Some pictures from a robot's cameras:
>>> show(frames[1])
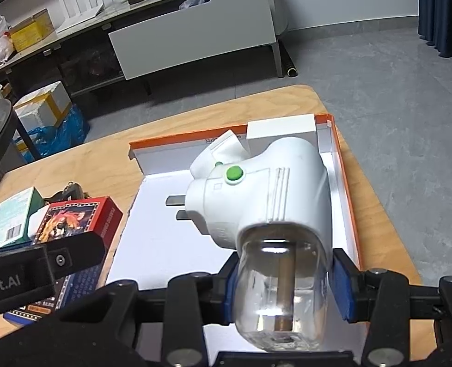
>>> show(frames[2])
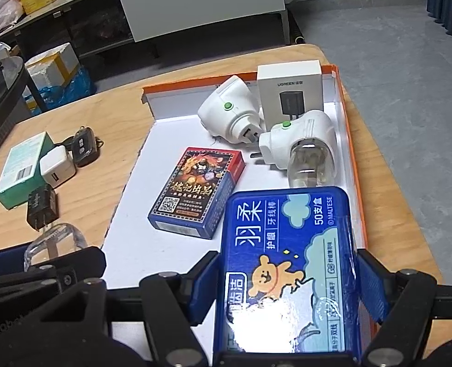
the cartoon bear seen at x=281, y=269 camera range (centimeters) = 13
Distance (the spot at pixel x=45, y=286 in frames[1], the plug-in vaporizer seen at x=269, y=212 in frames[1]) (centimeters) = 9
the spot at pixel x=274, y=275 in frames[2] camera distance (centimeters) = 12
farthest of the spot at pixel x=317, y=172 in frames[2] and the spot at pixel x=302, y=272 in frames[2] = spot at pixel x=317, y=172 in frames[2]
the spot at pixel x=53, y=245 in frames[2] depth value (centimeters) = 19
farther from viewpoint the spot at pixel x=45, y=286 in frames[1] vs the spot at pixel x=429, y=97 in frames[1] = spot at pixel x=429, y=97 in frames[1]
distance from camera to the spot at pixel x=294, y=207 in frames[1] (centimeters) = 11
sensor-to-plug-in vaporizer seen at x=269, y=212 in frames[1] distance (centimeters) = 12
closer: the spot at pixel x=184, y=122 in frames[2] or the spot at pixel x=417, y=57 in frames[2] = spot at pixel x=184, y=122 in frames[2]
